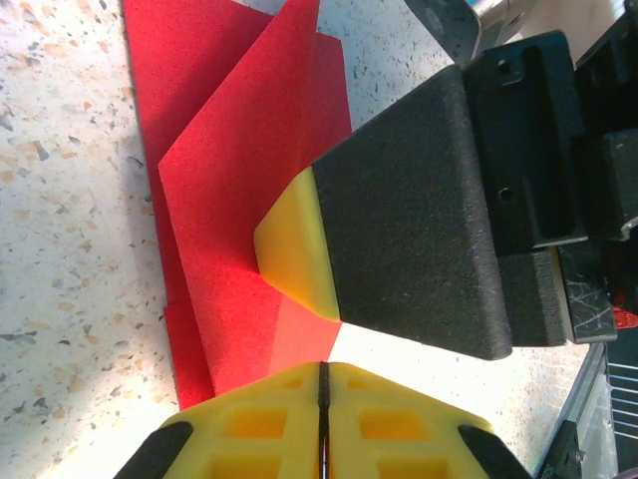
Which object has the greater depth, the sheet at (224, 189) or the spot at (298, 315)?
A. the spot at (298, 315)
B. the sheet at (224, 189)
A. the spot at (298, 315)
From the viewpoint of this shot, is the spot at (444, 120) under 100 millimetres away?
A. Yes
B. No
A. Yes
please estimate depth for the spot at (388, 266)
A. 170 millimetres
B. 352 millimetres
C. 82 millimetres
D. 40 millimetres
C. 82 millimetres
